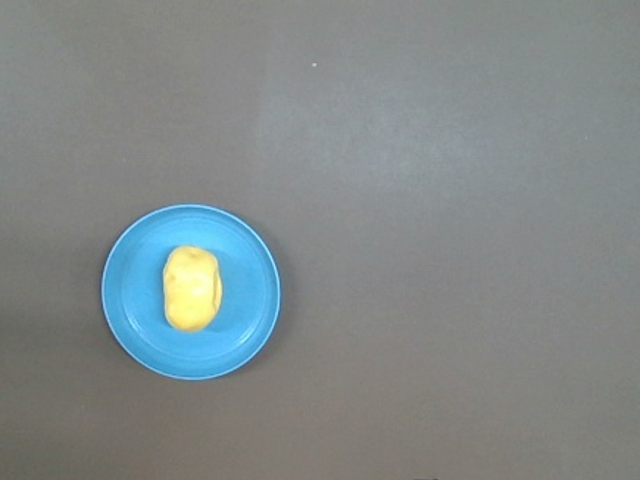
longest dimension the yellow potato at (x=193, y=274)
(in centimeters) 9.3 cm
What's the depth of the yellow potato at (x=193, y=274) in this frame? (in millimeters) 604 mm
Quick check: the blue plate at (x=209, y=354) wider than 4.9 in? yes
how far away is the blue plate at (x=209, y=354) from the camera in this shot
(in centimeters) 66.2 cm
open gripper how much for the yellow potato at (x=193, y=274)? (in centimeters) 6.2 cm
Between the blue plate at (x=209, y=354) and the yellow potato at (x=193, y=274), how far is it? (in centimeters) 10.8 cm
